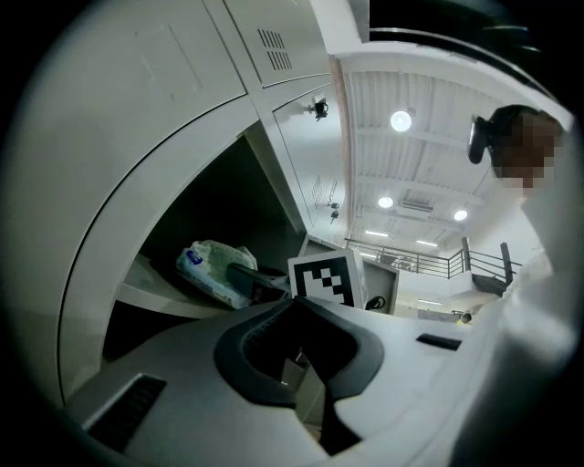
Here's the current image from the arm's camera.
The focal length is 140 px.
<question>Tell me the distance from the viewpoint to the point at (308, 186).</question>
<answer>Maybe 0.28 m.</answer>
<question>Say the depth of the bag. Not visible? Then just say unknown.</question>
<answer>Approximately 0.20 m.</answer>
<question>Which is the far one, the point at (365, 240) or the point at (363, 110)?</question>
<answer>My answer is the point at (365, 240).</answer>
